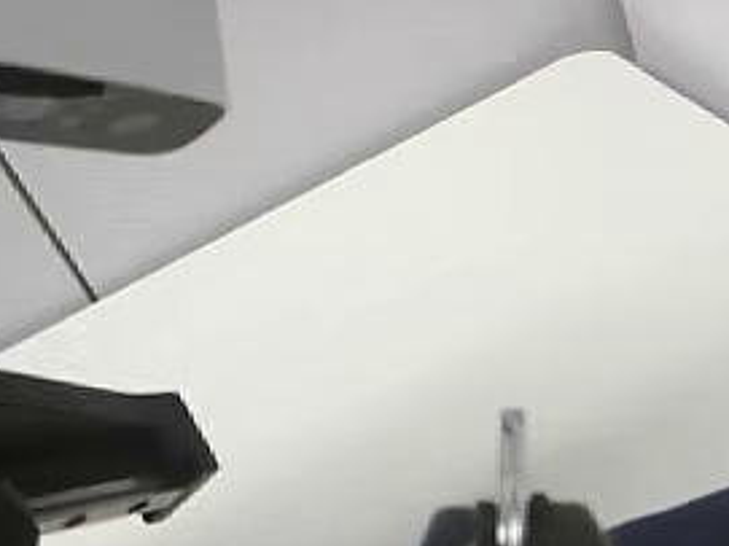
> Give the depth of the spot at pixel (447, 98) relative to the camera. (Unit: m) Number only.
0.839
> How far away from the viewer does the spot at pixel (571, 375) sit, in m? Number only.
0.583
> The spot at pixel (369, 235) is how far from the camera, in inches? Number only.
29.9
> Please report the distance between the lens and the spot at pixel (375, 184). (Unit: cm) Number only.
80.9
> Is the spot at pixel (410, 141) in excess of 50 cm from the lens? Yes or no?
yes
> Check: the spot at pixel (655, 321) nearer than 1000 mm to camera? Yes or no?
yes
